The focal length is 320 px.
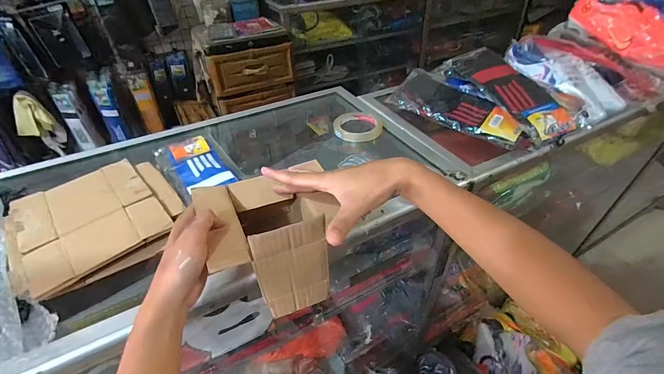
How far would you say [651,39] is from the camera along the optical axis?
0.79 meters

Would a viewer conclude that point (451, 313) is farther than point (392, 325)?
Yes

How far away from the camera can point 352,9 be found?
1889 mm

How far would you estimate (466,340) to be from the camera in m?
1.12

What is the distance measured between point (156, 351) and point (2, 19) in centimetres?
176.1

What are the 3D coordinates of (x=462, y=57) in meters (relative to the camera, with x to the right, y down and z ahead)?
(0.301, -0.297, 0.743)

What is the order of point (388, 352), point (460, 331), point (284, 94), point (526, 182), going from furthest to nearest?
point (284, 94) → point (460, 331) → point (388, 352) → point (526, 182)

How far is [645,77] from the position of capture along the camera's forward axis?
0.76 meters

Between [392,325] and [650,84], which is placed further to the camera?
[392,325]

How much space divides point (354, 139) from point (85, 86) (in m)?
1.65

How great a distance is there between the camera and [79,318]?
39.2cm

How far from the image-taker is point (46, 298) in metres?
0.37

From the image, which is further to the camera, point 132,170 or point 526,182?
point 526,182

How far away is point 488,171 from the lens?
0.58 m

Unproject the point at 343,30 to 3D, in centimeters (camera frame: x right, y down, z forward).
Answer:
(7.1, -93.1, 192.3)

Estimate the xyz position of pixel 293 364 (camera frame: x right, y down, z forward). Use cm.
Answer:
(-7.9, 36.6, 66.9)

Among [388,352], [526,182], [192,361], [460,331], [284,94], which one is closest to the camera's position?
[192,361]

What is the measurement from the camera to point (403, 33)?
209.9cm

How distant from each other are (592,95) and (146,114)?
1868mm

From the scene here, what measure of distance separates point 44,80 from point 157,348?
1805 mm

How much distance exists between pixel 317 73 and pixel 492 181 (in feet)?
5.28

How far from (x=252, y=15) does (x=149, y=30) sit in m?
0.52

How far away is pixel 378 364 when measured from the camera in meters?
1.03
